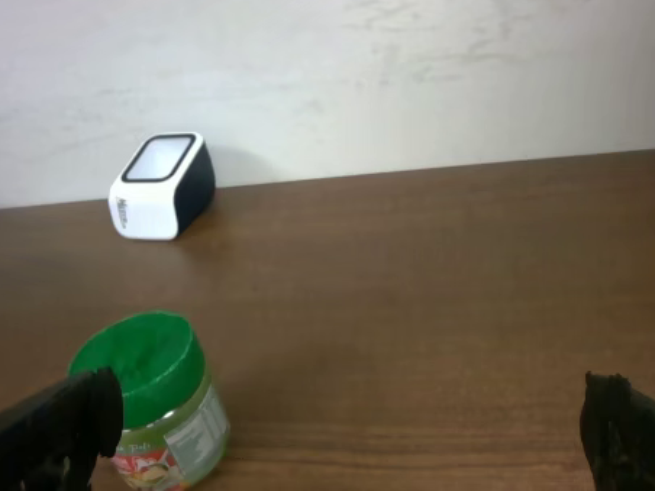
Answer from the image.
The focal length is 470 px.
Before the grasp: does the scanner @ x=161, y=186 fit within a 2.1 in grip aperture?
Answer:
No.
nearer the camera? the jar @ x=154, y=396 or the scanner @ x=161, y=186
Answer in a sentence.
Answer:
In the comparison between the jar @ x=154, y=396 and the scanner @ x=161, y=186, the closer to the camera is the jar.
